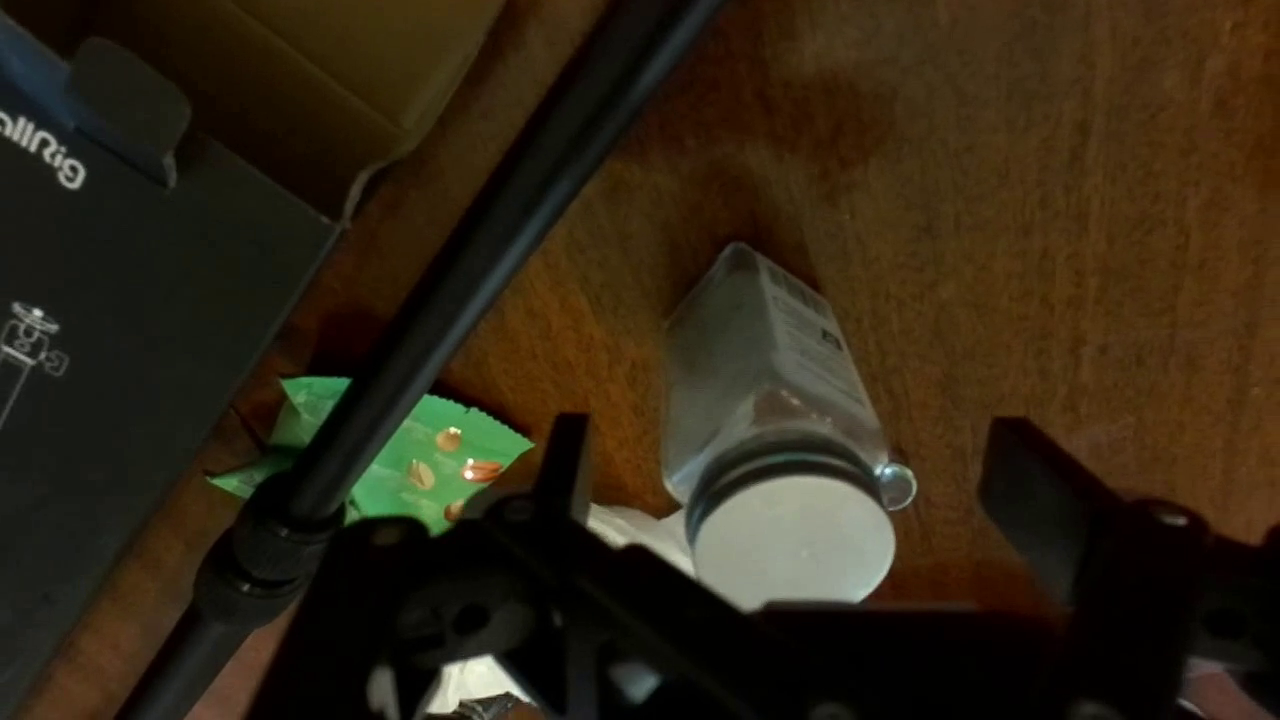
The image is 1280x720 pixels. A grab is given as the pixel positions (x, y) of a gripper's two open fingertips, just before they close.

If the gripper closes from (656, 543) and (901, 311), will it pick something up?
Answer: Yes

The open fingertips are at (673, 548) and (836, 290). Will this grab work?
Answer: Yes

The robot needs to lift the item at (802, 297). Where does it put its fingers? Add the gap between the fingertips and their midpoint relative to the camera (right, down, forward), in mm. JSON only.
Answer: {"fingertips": [[622, 481], [926, 421]], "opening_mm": 75, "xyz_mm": [30, 22, 180]}

